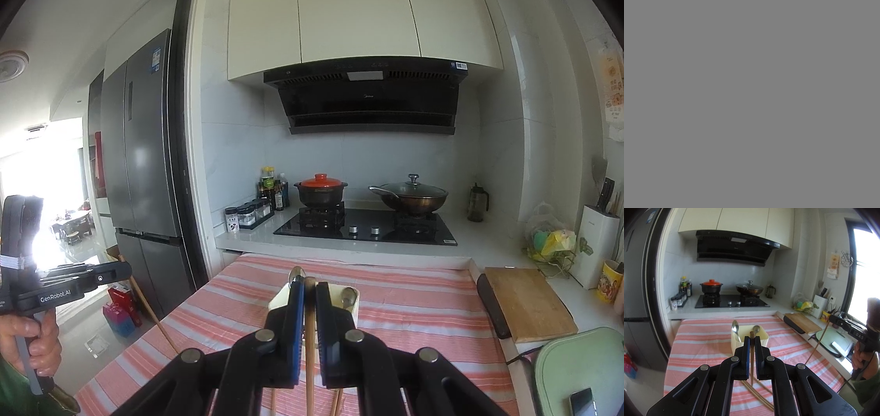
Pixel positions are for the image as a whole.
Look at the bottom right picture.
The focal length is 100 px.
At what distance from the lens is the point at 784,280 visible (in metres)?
1.15

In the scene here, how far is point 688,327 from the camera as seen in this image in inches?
23.25

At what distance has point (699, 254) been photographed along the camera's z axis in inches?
34.00

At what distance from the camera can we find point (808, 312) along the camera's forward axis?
100.0 cm

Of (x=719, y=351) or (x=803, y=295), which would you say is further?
(x=803, y=295)

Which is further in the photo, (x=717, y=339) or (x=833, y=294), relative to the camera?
(x=833, y=294)

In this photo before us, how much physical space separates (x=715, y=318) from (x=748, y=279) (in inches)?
31.24

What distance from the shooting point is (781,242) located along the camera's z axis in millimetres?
859

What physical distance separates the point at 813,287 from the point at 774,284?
56.0 cm

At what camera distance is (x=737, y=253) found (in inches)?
38.74

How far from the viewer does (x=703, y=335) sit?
1.803ft

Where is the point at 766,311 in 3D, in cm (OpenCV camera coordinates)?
(14.0, -2.0, 92.1)

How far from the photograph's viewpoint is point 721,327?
26.18 inches

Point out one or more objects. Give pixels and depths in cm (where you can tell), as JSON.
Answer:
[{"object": "striped tablecloth", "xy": [701, 348], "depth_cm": 45.0}, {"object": "stove", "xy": [731, 303], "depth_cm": 93.4}, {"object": "wooden chopstick", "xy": [752, 368]}, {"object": "cream utensil holder", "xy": [765, 338]}]

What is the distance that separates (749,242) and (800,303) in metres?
0.88

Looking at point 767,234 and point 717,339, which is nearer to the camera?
point 717,339

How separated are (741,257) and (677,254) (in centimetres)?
74.3

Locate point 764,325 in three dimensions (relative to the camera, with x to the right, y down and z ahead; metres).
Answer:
(0.104, 0.089, 0.785)
